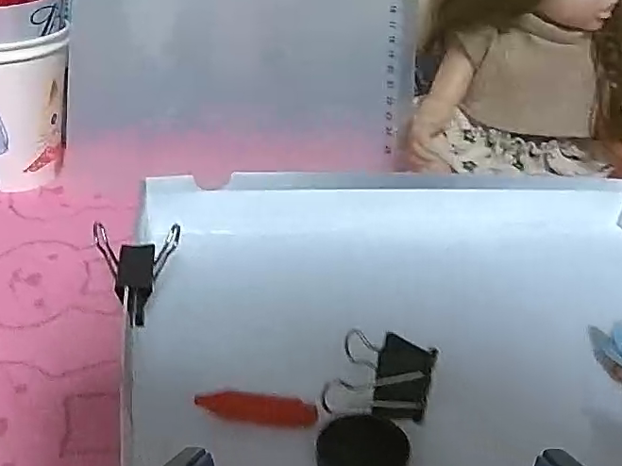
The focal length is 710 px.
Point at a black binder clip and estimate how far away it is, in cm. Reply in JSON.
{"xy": [400, 366], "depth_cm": 25.2}
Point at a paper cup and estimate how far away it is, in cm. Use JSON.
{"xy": [12, 86], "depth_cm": 35.3}
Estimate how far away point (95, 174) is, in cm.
39.7
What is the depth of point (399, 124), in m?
0.440
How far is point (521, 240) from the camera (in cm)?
39.8
